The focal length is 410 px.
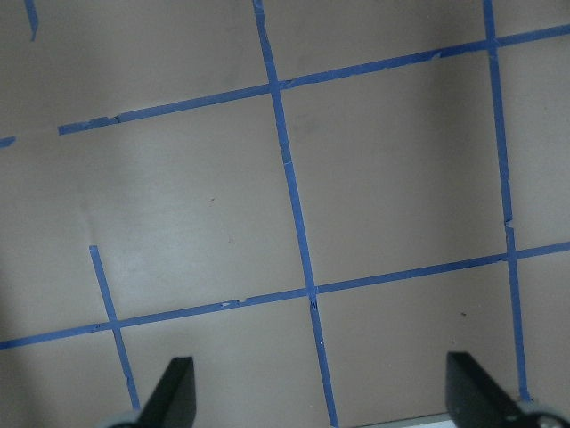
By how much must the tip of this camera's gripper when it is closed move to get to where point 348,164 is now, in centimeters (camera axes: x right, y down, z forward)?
(5.8, -11.4, 31.0)

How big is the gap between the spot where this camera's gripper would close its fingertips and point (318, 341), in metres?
0.364

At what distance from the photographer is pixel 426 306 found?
0.499 metres

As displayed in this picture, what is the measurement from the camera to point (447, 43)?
445mm

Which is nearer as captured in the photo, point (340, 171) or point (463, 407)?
point (463, 407)

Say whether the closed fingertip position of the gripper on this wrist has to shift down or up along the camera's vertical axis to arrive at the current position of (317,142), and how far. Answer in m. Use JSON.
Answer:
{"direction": "up", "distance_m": 0.138}

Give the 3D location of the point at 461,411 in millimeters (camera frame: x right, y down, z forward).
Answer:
(56, 63, 132)

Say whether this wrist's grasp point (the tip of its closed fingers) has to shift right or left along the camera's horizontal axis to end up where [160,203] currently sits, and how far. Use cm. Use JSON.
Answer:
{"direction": "left", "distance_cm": 15.8}

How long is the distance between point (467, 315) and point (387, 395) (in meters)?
0.141

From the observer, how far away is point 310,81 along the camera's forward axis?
45.5 cm

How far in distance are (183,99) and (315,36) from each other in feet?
0.527

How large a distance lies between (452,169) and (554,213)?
13.0 cm

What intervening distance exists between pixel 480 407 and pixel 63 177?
1.597 ft

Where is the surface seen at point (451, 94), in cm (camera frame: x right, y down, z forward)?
(18.0, -13.2, 45.4)

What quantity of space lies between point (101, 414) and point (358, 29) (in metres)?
0.562

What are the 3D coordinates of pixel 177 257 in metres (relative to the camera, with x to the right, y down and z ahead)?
(-0.130, 0.051, 0.493)

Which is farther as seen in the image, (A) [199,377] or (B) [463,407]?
(A) [199,377]

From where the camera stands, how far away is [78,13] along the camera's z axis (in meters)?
0.446

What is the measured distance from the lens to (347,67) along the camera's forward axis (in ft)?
1.481

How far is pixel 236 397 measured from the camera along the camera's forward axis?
525mm

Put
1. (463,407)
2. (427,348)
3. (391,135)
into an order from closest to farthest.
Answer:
(463,407) < (391,135) < (427,348)

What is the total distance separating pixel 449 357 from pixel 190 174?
38.4cm

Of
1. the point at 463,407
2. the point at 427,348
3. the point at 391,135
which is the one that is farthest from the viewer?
the point at 427,348

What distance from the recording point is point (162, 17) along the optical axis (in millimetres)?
445

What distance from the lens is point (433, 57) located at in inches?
17.62

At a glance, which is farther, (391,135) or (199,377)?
(199,377)

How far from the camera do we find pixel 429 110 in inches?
18.02
